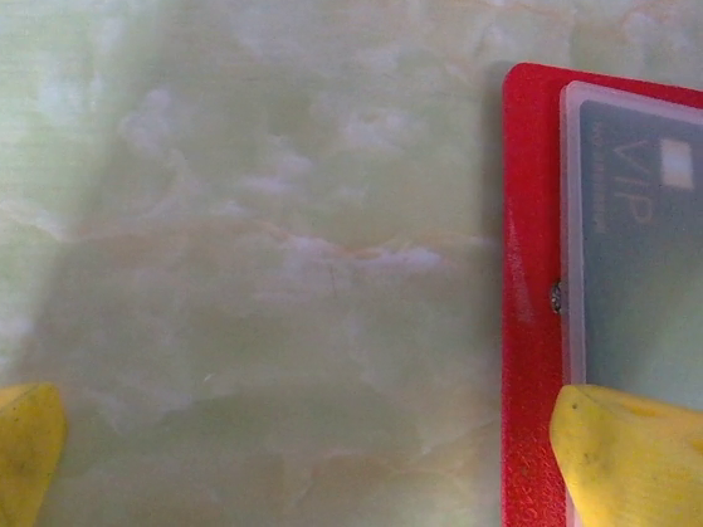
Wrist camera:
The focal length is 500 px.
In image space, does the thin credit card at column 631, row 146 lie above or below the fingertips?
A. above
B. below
A
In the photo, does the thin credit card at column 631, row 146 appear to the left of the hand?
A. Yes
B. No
B
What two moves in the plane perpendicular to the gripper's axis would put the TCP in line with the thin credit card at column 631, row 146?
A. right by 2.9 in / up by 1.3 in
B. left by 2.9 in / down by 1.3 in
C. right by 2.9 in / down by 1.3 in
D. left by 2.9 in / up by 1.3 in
A
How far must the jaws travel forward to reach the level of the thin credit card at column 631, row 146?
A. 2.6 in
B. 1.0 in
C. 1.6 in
C
